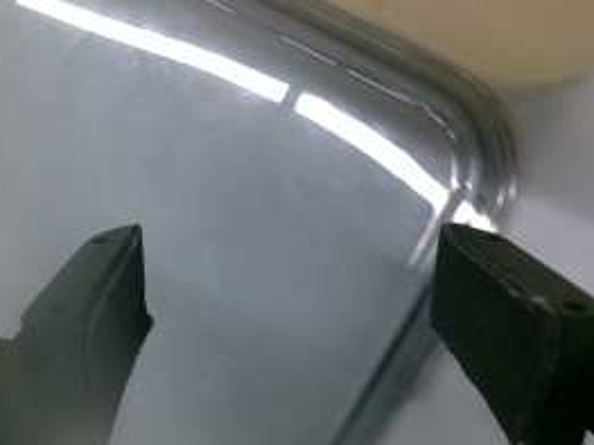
Q1. Which is farther from the spot the photo was taken from, the spot at (46, 170) or the spot at (563, 380)?
A1. spot at (46, 170)

Q2. The spot at (25, 267) is how far from the spot at (46, 170)? Report lengths in inches.
A2. 1.2

Q3. Now find how far the spot at (231, 68) is from the spot at (538, 362). Report lengths in inches.
A3. 4.3

Q4. How far back from the lens is the spot at (256, 312)? Report lengths in inches.
A4. 5.3

Q5. Which of these is closer to the viewer: the spot at (25, 267) or the spot at (538, 362)?
A5. spot at (538, 362)

